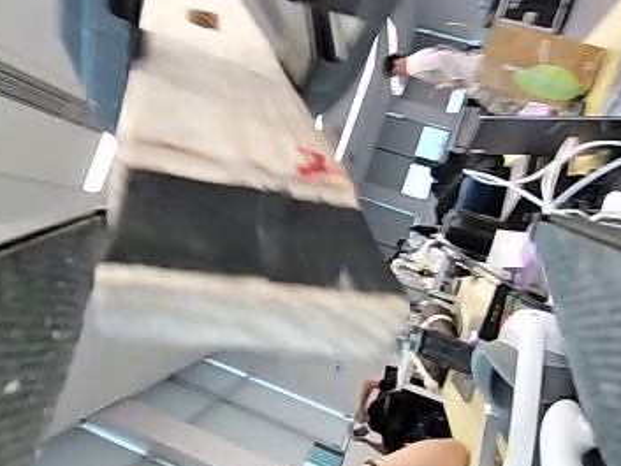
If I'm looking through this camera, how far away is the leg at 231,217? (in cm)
8.9 cm.
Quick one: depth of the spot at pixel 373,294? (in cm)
8.0 cm.
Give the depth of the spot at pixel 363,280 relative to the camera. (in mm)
83 mm.
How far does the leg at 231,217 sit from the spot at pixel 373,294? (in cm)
2.7 cm.
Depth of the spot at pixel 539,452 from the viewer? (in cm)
60.2 cm.
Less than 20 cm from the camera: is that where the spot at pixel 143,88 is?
Yes.
